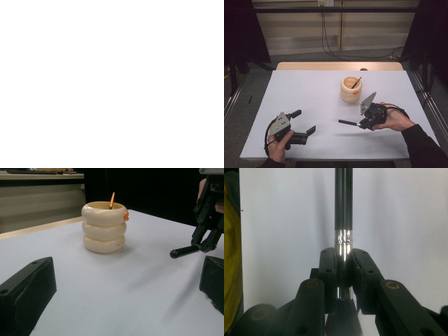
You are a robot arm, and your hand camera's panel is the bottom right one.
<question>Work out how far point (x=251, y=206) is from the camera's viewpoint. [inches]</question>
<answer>7.0 inches</answer>
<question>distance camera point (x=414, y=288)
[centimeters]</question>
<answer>16.4 centimeters</answer>
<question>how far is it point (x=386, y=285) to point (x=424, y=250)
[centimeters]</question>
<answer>12.8 centimeters</answer>
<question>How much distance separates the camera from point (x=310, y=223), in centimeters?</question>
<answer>17.5 centimeters</answer>
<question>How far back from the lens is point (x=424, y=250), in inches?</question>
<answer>6.7 inches</answer>
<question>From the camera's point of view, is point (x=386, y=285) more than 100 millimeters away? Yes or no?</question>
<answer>no</answer>
